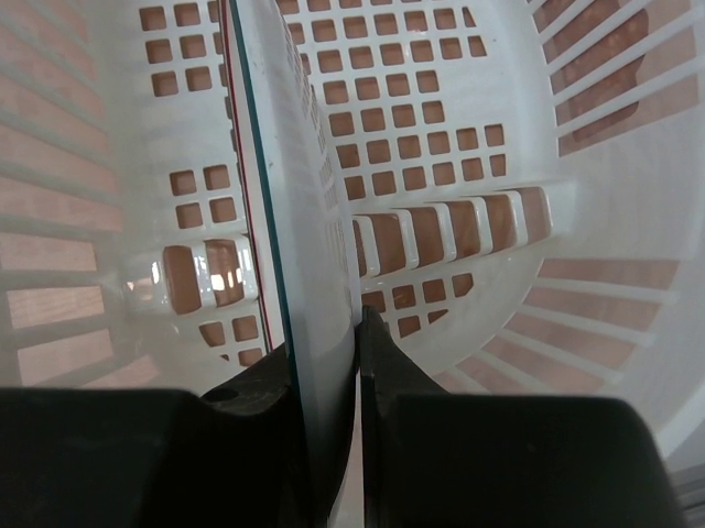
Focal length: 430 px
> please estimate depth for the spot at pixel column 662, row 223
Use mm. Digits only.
206
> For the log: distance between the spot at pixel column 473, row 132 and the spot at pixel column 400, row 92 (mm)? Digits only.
59
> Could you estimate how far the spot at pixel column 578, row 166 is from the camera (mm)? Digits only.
272
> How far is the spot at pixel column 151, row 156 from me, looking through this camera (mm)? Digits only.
274
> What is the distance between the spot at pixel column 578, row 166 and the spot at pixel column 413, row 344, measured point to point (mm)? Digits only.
158
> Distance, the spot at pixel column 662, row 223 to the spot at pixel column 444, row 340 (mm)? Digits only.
148
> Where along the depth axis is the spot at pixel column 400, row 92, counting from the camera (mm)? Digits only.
299
